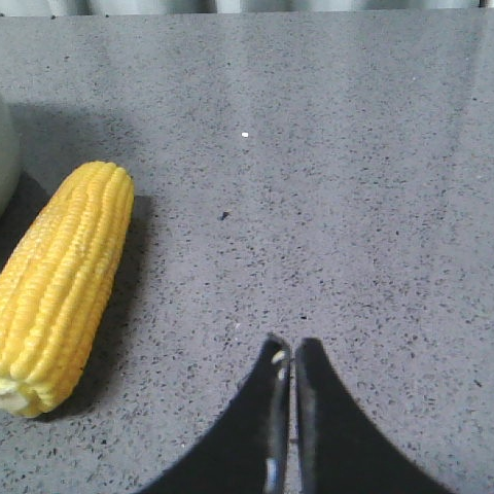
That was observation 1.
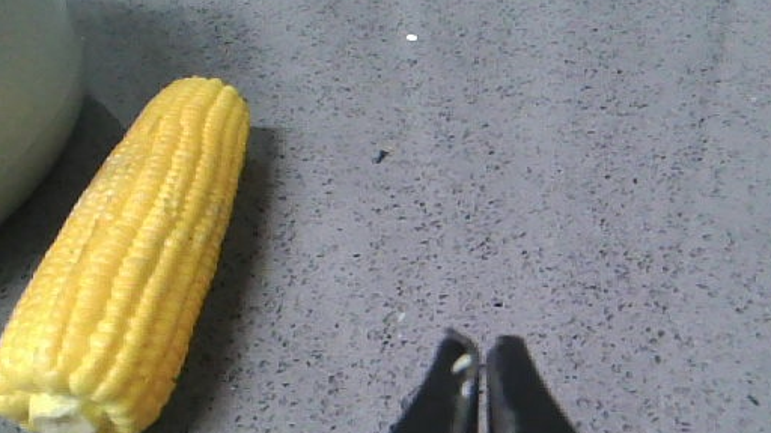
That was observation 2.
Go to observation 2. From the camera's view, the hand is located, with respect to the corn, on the right.
